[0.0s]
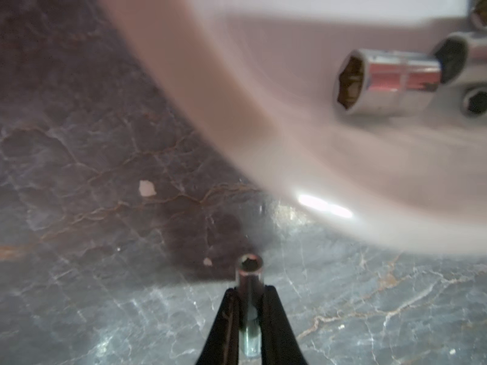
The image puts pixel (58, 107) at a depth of 75 millimeters.
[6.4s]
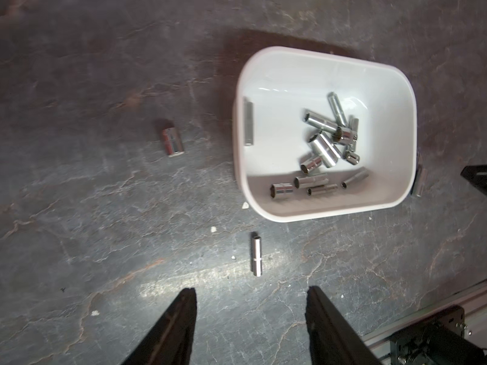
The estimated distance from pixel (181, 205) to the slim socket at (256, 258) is 113 millimeters.
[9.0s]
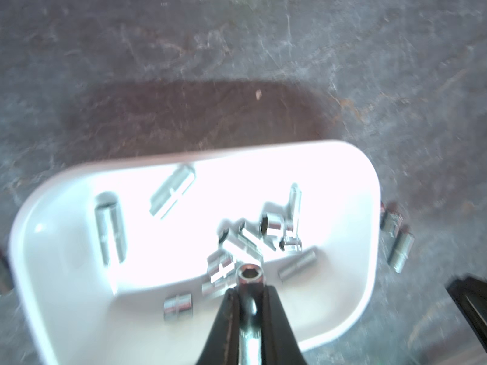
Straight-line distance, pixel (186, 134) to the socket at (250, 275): 135 millimeters.
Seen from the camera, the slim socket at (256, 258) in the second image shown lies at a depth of 263 millimeters.
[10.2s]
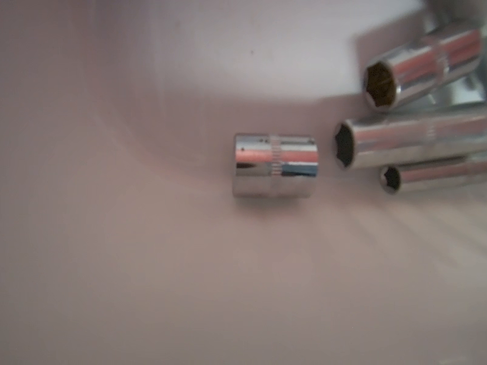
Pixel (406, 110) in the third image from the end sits 263 millimeters from the camera.
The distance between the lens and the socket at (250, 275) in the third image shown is 87 millimeters.
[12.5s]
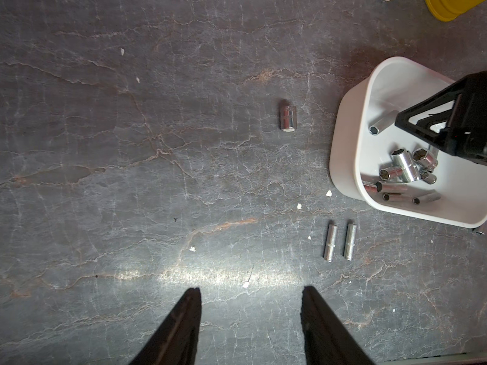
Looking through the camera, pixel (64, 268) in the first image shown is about 97 millimeters away.
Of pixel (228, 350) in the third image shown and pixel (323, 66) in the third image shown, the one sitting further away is pixel (323, 66) in the third image shown.
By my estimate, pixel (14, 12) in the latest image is 193 millimeters from the camera.
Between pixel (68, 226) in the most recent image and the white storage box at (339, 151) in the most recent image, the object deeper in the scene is the white storage box at (339, 151) in the most recent image.
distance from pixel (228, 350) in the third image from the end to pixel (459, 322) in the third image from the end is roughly 502 millimeters
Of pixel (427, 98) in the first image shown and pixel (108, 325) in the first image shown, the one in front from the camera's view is pixel (427, 98) in the first image shown.
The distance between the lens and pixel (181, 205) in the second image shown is 241 millimeters.
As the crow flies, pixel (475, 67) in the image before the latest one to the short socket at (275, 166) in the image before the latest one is 66 millimeters.
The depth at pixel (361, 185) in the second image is 306 millimeters.
